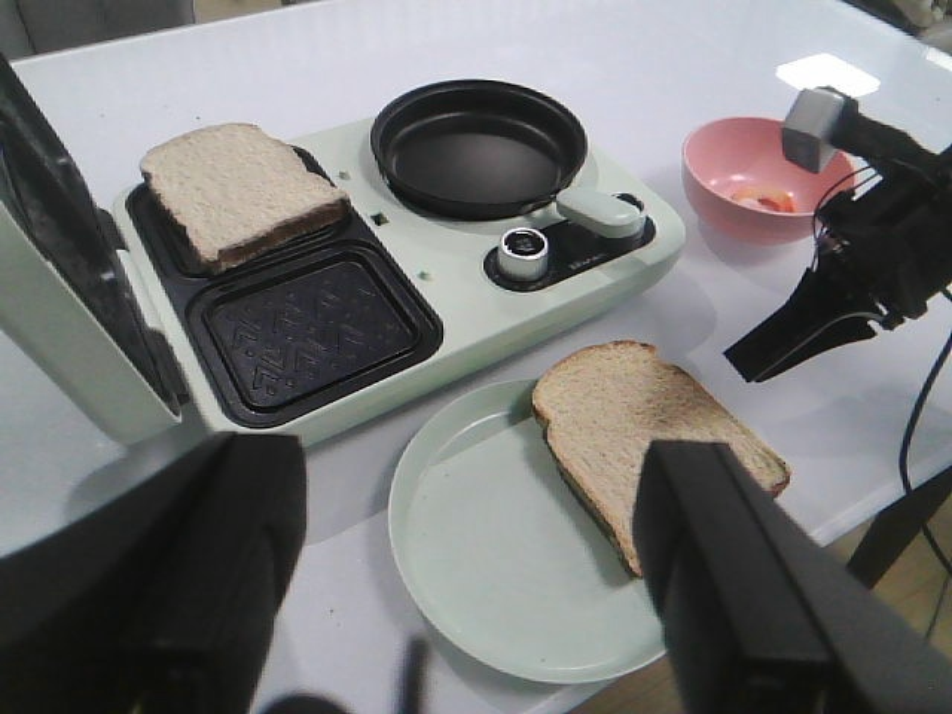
Query: Roughly where is the slice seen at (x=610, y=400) relative to the camera, in inches? Use x right, y down, z forward for the axes and give x, y, z.
Result: 3.2, 1.9, 17.7
